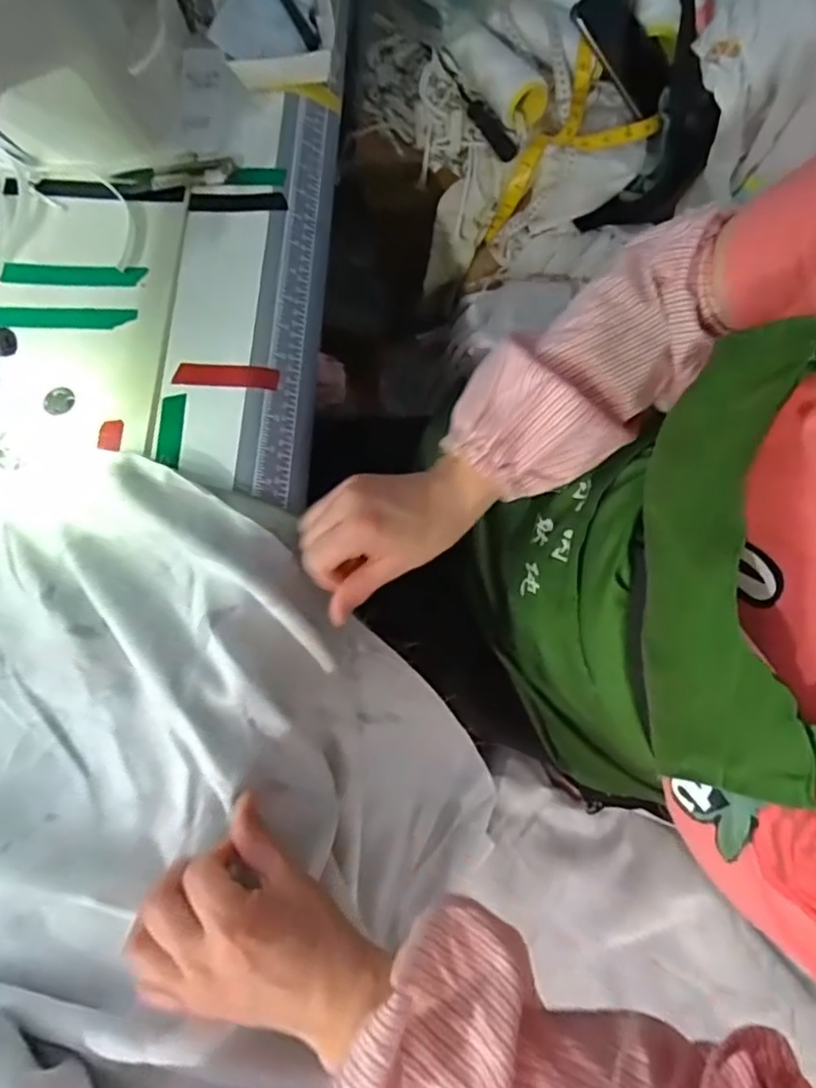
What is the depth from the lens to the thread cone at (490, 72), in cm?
70.1
